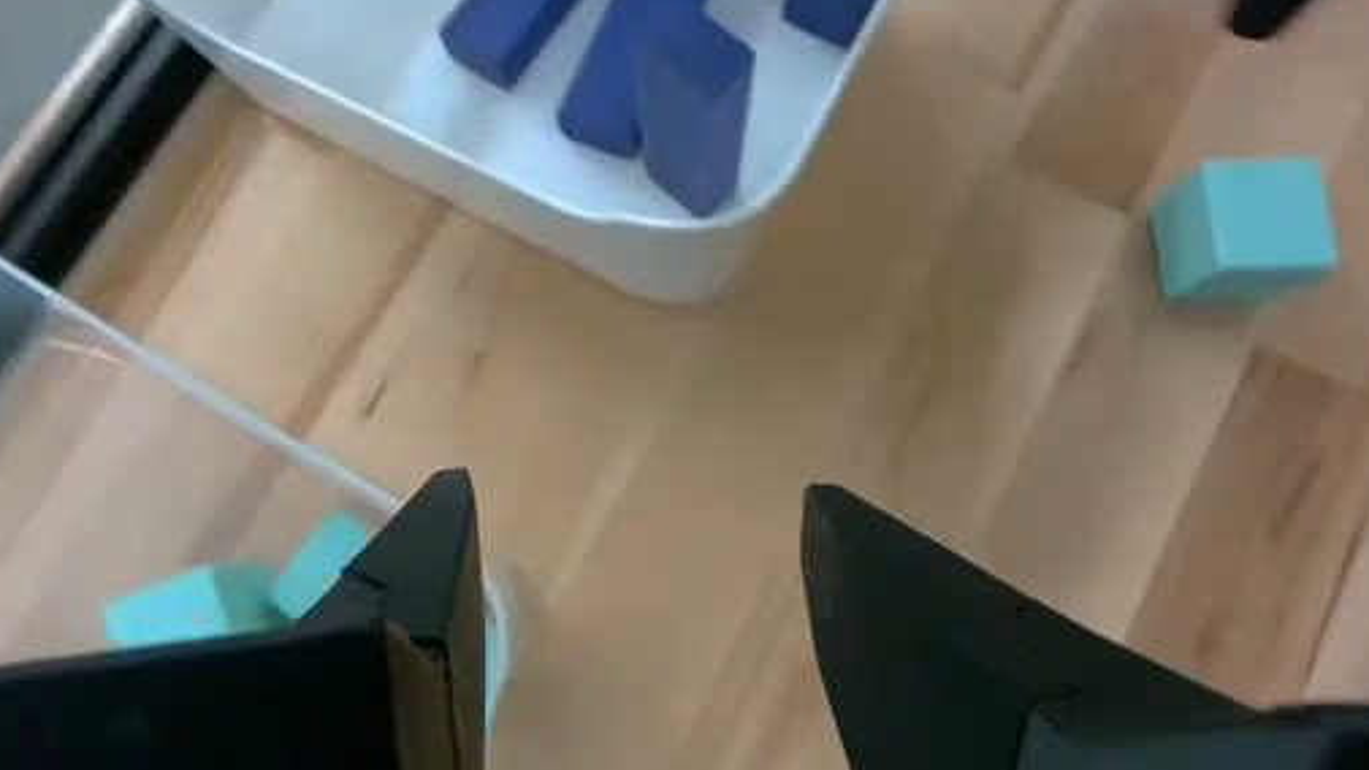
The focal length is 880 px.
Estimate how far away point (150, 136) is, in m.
0.279
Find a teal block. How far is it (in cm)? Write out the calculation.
Pixel: (1242, 234)
Edge pixels: (1244, 161), (1244, 302)
Apparent size = 302 − 161 = 141 px
Real size ≈ 3.8 cm
Distance from the camera = focal length × real size ÷ apparent size = 880 × 3.8 ÷ 141 = 23.7 cm
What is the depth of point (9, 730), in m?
0.037
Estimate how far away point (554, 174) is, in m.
0.267
